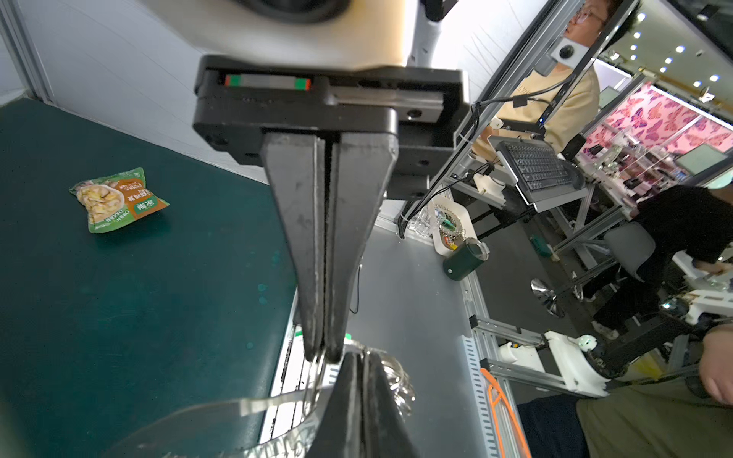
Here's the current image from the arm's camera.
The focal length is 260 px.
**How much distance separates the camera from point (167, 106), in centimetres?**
66 centimetres

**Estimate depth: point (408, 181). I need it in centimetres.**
13 centimetres

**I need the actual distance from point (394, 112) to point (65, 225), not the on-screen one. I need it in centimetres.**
68 centimetres

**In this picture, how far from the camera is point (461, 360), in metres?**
0.65 metres

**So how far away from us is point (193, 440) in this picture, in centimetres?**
38 centimetres

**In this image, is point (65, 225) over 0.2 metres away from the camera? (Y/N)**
Y

